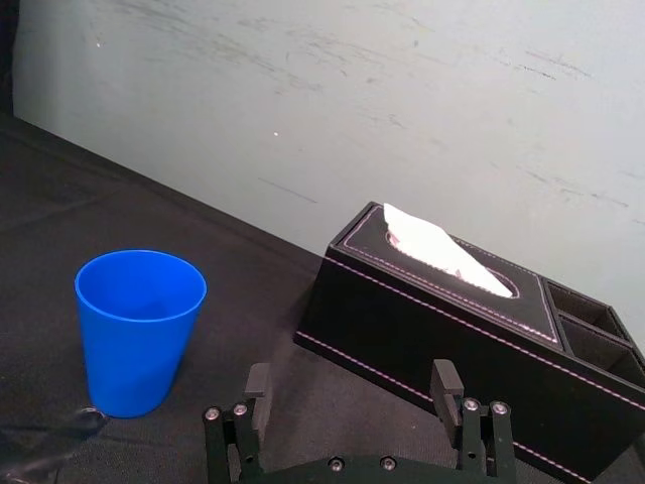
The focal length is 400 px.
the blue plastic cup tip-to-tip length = 0.092 m
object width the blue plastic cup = 0.054 m
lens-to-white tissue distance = 0.315 m
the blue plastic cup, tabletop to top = 0.083 m
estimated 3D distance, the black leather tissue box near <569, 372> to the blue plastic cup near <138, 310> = 0.278 m
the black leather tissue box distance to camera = 0.255 m
